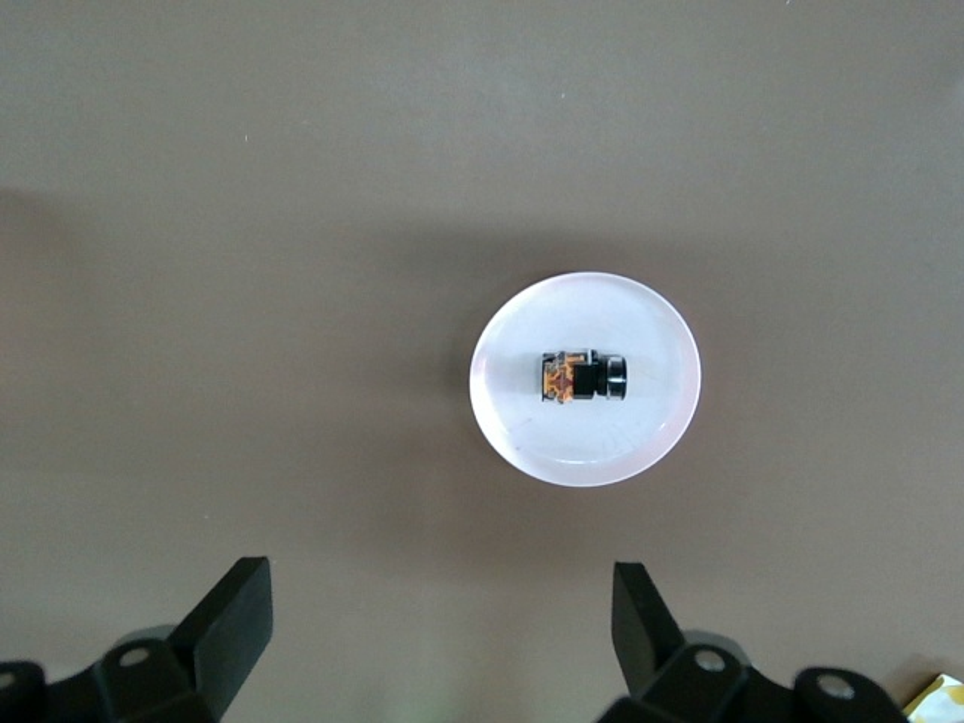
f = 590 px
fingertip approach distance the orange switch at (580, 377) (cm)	29.7
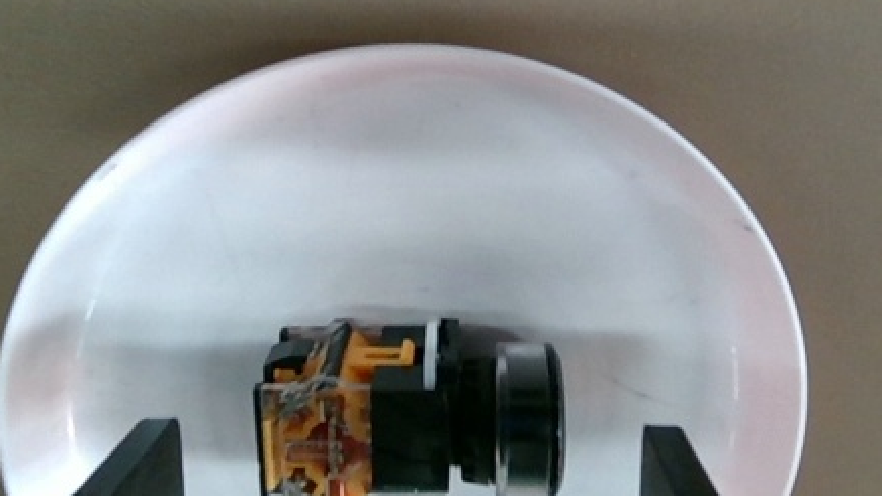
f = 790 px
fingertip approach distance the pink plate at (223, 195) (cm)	2.0
